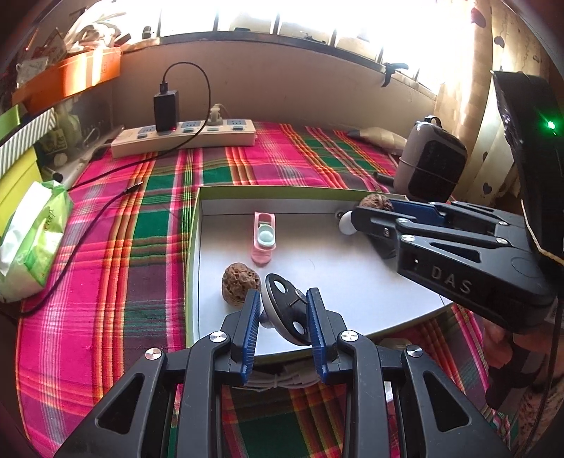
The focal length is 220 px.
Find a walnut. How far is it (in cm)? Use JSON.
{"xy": [239, 279], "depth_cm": 13.3}
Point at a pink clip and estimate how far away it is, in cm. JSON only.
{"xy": [263, 233], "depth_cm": 17.2}
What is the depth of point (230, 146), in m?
0.321
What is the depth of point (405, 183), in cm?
28.3
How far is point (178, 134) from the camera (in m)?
0.284
